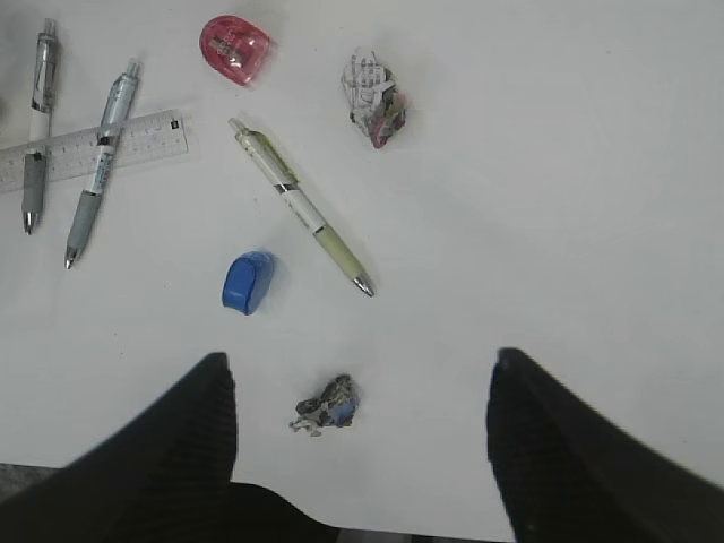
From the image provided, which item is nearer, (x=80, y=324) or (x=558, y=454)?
(x=558, y=454)

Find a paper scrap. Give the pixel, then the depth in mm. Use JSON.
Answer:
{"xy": [329, 407], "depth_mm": 344}

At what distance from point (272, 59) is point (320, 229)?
0.387 feet

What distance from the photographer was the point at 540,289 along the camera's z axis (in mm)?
348

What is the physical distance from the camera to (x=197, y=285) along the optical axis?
380mm

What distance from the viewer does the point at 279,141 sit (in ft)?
1.212

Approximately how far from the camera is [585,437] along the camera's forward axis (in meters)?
0.083

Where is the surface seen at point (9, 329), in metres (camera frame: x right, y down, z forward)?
(-0.253, 0.057, 0.401)

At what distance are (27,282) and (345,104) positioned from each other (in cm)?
25.8

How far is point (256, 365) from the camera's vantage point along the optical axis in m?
0.375

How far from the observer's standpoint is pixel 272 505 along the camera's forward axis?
37.9 centimetres

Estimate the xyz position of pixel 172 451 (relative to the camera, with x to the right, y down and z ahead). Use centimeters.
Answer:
(-2.9, 3.0, 8.4)

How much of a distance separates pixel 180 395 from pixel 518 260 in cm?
28.4

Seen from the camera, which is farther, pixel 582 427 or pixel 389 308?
pixel 389 308

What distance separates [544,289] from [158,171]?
0.876 ft

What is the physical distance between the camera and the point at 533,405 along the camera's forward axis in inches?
3.67

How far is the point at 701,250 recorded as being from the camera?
334 mm

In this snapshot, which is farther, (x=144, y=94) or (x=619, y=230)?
(x=144, y=94)
